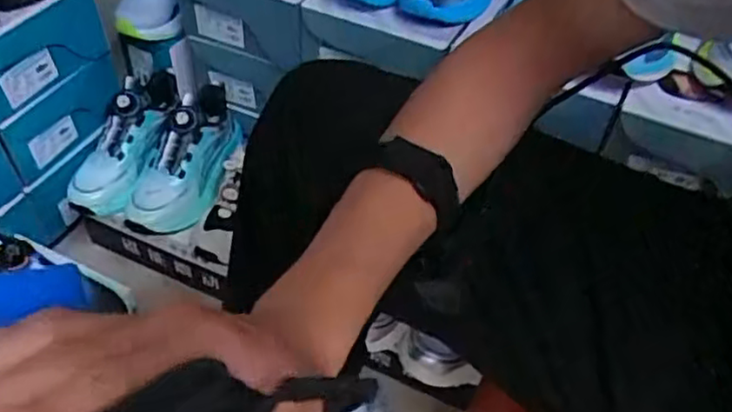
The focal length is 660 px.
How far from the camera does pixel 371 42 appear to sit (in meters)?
0.835

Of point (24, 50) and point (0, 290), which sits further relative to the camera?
point (24, 50)

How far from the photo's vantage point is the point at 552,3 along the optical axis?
1.379 feet

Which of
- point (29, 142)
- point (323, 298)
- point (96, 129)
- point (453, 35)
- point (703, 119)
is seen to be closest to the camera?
point (323, 298)

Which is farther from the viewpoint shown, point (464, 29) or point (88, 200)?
point (88, 200)

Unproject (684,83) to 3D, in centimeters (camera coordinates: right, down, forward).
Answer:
(36.5, -14.1, 75.8)

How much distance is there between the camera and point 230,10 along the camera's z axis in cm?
92.6

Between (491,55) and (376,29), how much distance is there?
1.441 feet

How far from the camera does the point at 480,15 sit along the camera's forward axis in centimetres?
83.4

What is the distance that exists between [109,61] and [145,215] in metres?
0.251

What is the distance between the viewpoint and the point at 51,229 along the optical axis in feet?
3.339

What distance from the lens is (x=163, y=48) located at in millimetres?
1056

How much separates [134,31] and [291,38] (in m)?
0.271

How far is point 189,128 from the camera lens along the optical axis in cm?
96.4

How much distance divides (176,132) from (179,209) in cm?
11.2

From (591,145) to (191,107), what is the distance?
583 mm

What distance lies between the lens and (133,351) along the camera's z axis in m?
0.224

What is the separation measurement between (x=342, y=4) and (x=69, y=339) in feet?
2.264

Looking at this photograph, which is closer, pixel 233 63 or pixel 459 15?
pixel 459 15

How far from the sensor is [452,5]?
31.77 inches

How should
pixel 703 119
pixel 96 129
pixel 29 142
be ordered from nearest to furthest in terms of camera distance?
1. pixel 703 119
2. pixel 29 142
3. pixel 96 129

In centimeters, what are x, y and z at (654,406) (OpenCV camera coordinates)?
(21.0, 14.6, 48.5)

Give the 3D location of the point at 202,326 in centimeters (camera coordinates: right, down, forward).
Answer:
(-5.9, 4.4, 24.2)
